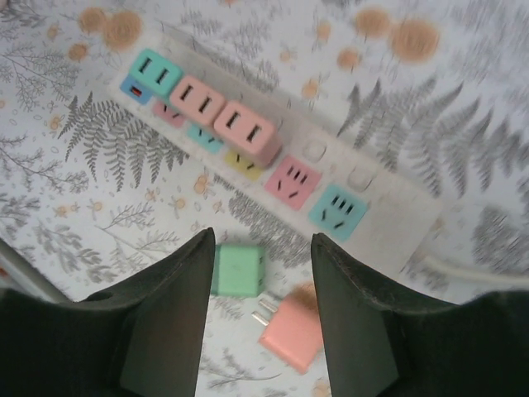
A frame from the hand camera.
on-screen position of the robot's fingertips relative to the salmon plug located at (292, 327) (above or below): above
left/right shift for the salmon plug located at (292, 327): right by 21 mm
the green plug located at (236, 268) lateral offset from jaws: left by 22 mm
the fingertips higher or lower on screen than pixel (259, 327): higher
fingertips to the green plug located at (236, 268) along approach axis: 42 mm
